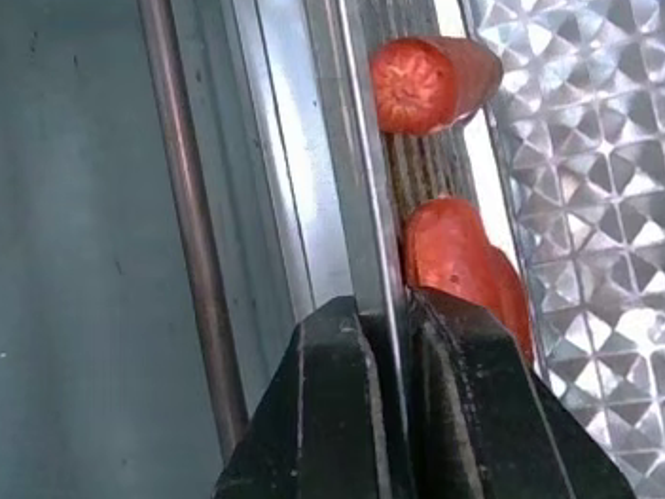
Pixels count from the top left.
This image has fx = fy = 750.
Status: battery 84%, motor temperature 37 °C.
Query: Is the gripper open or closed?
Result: Almost closed.
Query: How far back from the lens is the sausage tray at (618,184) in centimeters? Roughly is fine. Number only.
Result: 24
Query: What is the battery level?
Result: 84%
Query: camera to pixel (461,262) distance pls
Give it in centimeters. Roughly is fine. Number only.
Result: 10
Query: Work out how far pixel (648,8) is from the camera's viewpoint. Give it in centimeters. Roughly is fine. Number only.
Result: 24
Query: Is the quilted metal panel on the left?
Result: No, the shiny metal panel with the diamond pattern is on the right.
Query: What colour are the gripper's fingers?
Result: The gripper's fingers are black.
